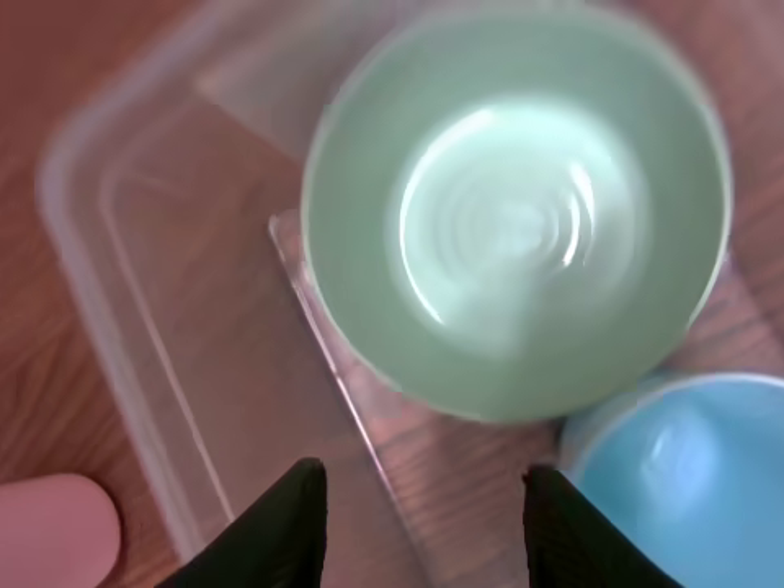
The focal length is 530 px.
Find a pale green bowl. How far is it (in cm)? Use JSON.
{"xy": [516, 204], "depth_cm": 19.4}
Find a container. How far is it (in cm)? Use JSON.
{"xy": [172, 170], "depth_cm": 25.6}
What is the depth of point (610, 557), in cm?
6.2
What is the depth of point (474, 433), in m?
0.216
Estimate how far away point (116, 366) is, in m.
0.263
